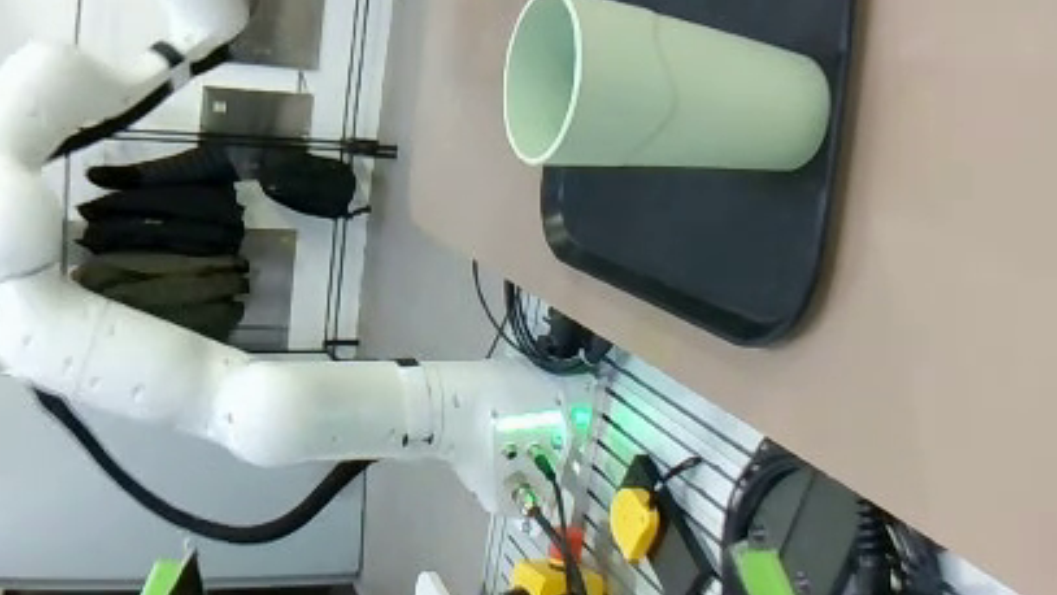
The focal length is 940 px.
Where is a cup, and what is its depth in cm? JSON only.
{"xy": [611, 87], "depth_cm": 41.5}
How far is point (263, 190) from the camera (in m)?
4.34
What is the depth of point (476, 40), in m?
0.97
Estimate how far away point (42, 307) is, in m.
0.90
